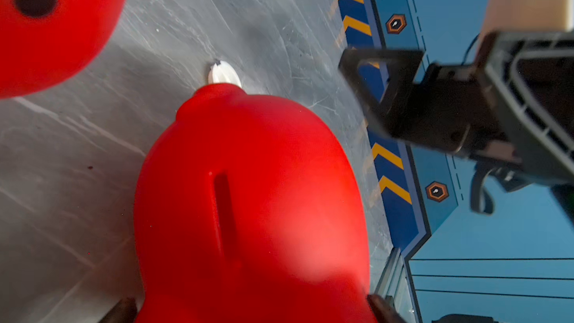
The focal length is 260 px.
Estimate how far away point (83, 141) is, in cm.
12.8
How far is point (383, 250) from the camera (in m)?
0.55
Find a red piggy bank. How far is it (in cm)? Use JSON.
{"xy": [250, 231], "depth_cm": 8.0}
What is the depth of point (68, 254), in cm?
11.5
